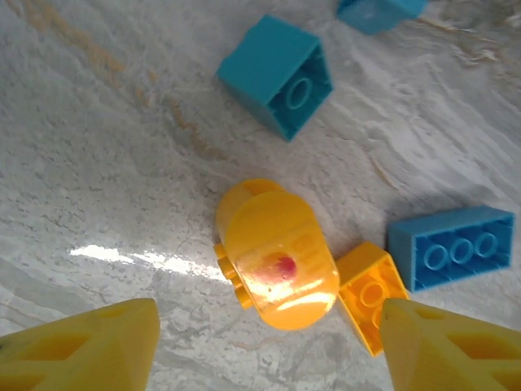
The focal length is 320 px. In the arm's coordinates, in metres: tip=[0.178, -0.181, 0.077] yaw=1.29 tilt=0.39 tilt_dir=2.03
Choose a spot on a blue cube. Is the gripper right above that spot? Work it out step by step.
Blue cube: pixel (373, 16)
Where the gripper would land: (245, 273)
Gap right in the image ≈ 0.059 m
Gap up in the image ≈ 0.100 m
Image right, in the arm's axes = (cos(yaw), sin(yaw)) = (cos(1.29), sin(1.29)) = (0.277, 0.961)
Image up, in the arm's axes = (-sin(yaw), cos(yaw)) = (-0.961, 0.277)
Move = gap right × image right + gap up × image up = 0.059 × (0.277, 0.961) + 0.100 × (-0.961, 0.277) = (-0.080, 0.084) m
Target = tip + move = (0.178, -0.181) + (-0.080, 0.084) = (0.098, -0.097) m
Length of the move = √((-0.080)² + 0.084²) = 0.116 m
Lined up (within 0.02 m)? 0.116 ≥ 0.02, so no
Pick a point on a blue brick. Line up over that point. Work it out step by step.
Blue brick: pixel (275, 73)
Where the gripper would land: (245, 273)
Gap right in the image ≈ 0.012 m
Gap up in the image ≈ 0.073 m
Image right, in the arm's axes = (cos(yaw), sin(yaw)) = (cos(1.29), sin(1.29)) = (0.277, 0.961)
Image up, in the arm's axes = (-sin(yaw), cos(yaw)) = (-0.961, 0.277)
Move = gap right × image right + gap up × image up = 0.012 × (0.277, 0.961) + 0.073 × (-0.961, 0.277) = (-0.067, 0.032) m
Target = tip + move = (0.178, -0.181) + (-0.067, 0.032) = (0.111, -0.149) m
Length of the move = √((-0.067)² + 0.032²) = 0.074 m
Already lined up (within 0.02 m)? 0.074 ≥ 0.02, so no
